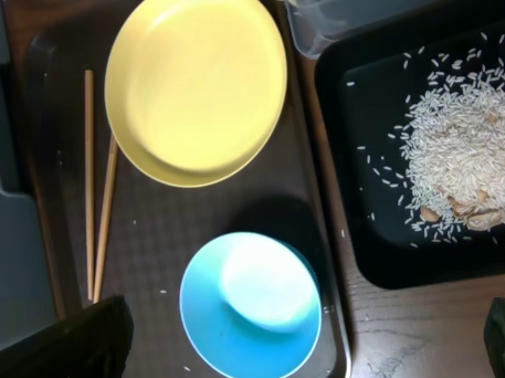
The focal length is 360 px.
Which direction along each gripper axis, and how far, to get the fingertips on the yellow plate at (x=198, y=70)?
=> Move 0.101 meters left, 0.040 meters up and 0.283 meters forward.
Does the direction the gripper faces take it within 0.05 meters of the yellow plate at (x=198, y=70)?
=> No.
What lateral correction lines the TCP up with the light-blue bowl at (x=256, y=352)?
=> Should be 0.042 meters left.
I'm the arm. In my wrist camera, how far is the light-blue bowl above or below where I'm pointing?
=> Jog 0.179 meters down.
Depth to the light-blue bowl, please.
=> About 0.309 meters from the camera.
